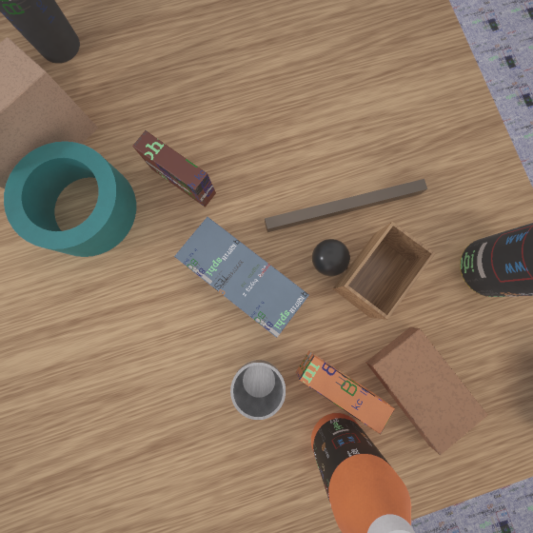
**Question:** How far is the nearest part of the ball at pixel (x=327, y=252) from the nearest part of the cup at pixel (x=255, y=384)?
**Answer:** 10.5 cm.

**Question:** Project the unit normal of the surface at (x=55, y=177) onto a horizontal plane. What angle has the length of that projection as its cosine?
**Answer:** 0 degrees.

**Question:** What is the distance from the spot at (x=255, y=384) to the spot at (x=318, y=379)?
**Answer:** 7.0 cm.

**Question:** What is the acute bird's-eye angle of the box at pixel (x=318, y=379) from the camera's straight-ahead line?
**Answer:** 59 degrees.

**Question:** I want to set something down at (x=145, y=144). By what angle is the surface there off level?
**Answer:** 0 degrees.

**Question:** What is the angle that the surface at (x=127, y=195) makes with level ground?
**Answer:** 90 degrees.

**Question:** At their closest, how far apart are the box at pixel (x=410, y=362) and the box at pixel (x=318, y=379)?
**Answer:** 1.0 cm.

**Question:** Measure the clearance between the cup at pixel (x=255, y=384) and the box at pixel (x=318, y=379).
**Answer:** 1.4 cm.

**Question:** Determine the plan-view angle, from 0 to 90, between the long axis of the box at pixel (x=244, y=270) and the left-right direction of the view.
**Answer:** 38 degrees.

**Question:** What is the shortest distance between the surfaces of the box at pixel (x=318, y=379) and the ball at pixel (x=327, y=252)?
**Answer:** 8.1 cm.

